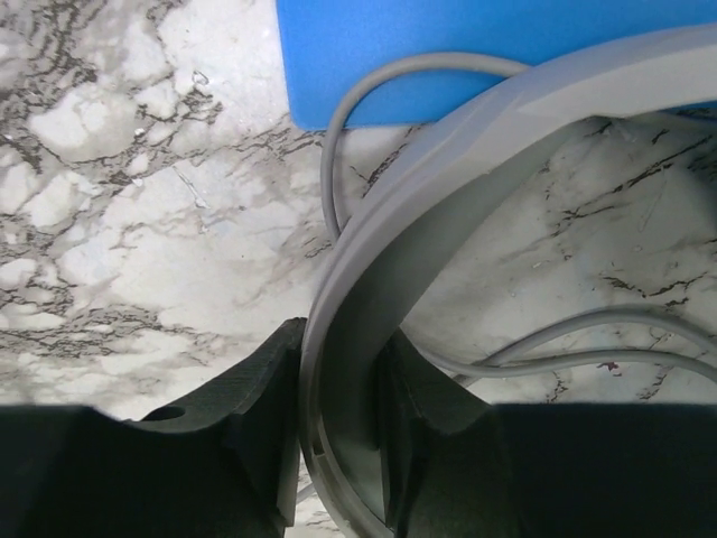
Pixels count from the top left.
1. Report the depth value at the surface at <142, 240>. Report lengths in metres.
Approximately 0.163 metres
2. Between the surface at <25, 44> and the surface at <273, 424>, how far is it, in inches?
Approximately 5.7 inches
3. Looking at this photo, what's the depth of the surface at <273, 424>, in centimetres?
Approximately 8.6 centimetres
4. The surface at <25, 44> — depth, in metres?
Approximately 0.138 metres
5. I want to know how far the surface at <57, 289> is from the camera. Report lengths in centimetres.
Approximately 17.8 centimetres
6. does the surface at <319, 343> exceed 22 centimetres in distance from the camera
No
